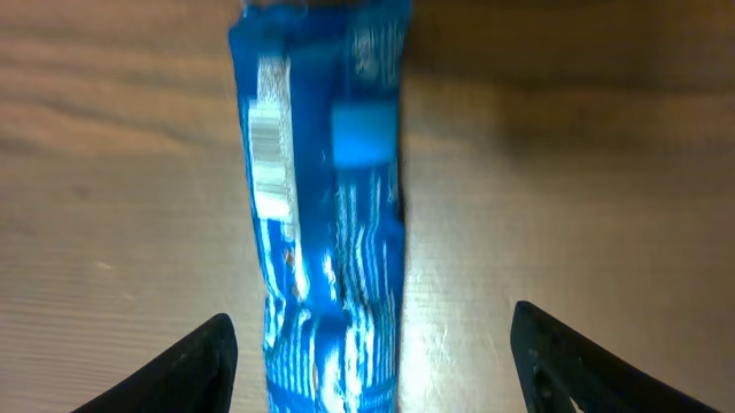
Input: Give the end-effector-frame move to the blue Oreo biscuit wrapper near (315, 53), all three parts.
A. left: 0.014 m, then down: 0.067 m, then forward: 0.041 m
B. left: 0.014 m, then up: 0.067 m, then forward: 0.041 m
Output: B
